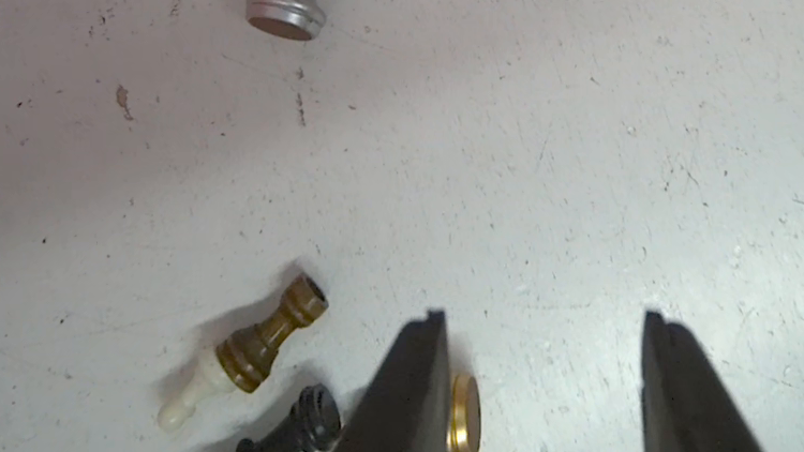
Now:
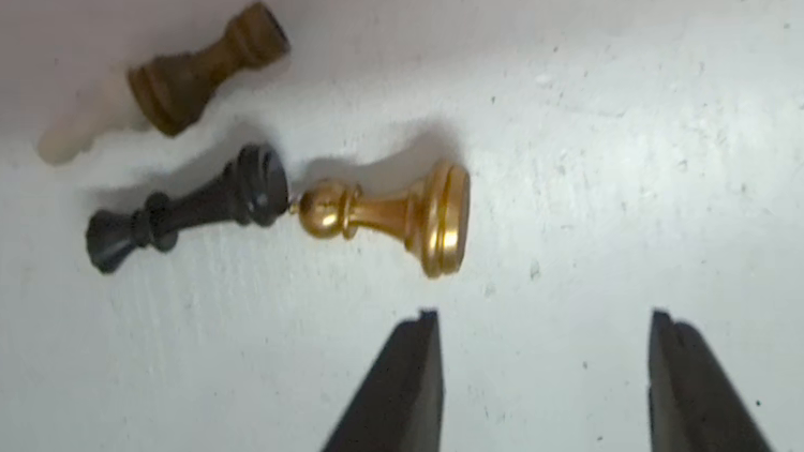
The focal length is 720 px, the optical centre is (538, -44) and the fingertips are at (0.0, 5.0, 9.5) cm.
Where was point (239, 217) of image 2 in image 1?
[305, 448]
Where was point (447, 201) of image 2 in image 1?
[456, 404]
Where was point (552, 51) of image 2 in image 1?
[524, 264]
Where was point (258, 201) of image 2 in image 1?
[317, 432]
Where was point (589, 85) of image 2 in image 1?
[558, 285]
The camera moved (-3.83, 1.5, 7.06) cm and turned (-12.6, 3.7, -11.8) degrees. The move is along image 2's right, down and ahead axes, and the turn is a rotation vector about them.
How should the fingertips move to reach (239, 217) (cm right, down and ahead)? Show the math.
Match in image 1: (305, 448)
Lens distortion: small, but non-square pixels can throw off triangulation
Depth by eye ≈ 16.3 cm
Right of the camera ≈ -6.8 cm
Down from the camera ≈ 5.5 cm
From the fingertips = (right, down, depth) − fingertips = (-6.8, 5.5, 16.3) − (0.0, 5.0, 9.5) = (-6.8, 0.5, 6.8) cm
Would closing now pinch that exact spot? no
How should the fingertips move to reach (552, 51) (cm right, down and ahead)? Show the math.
Match in image 1: (524, 264)
Lens distortion: small
Corrected for the turn = (524, 264) rotated by (12.6, -3.7, 11.8) degrees = (436, 79)
Shift in x = 436 − 552 = -116 px
Pixels from centre = 436 − 538 = -102 px
Depth = (focal length × move right − pixels from centre × move ahead) ÷ shift = (720 × (-3.83) − (-102) × 7.06) ÷ (-116) = (-2757.6 − (-720.12)) ÷ (-116) = -2037.48 ÷ (-116) = 17.6 cm
Right of the camera = (x − centre x) × depth ÷ focal length = (552 − 538) × 17.6 ÷ 720 = 0.3 cm
Down from the camera = (y − centre y) × depth ÷ focal length = (51 − (-44)) × 17.6 ÷ 720 = 2.3 cm
From the fingertips = (right, down, depth) − fingertips = (0.3, 2.3, 17.6) − (0.0, 5.0, 9.5) = (0.3, -2.7, 8.1) cm
Would closing now pinch that exact spot? no
